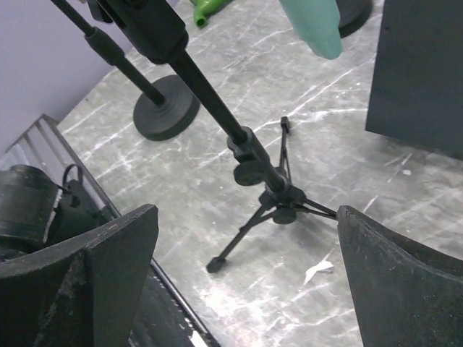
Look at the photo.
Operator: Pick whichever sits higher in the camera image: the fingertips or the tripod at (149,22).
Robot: In the camera image, the tripod at (149,22) appears higher than the fingertips.
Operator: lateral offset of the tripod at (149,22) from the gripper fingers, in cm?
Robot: The TCP must translate sideways to align with the tripod at (149,22), by 3.6 centimeters left.
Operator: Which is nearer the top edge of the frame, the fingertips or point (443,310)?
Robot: The fingertips are closer to the top edge than point (443,310).
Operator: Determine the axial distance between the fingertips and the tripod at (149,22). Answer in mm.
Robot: The approach-axis offset between the TCP and the tripod at (149,22) is 39 millimeters.
